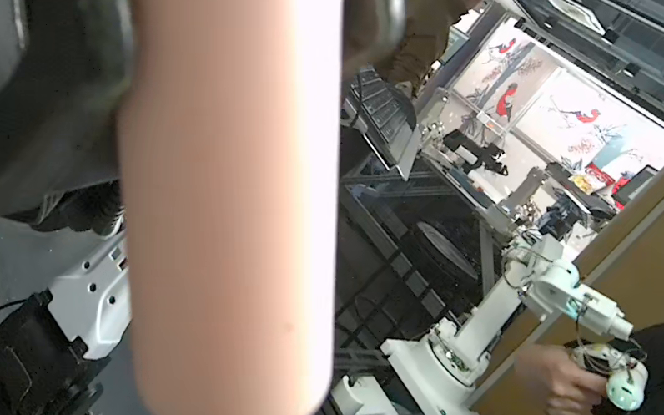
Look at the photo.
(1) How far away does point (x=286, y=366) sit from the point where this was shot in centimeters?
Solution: 6.6cm
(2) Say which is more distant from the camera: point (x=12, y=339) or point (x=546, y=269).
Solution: point (x=546, y=269)
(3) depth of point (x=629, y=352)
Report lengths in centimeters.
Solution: 98.0cm
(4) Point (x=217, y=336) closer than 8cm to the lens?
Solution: yes
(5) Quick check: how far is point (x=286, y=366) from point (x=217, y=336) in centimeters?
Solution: 0.9cm
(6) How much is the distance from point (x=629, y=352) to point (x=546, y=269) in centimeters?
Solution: 14.8cm
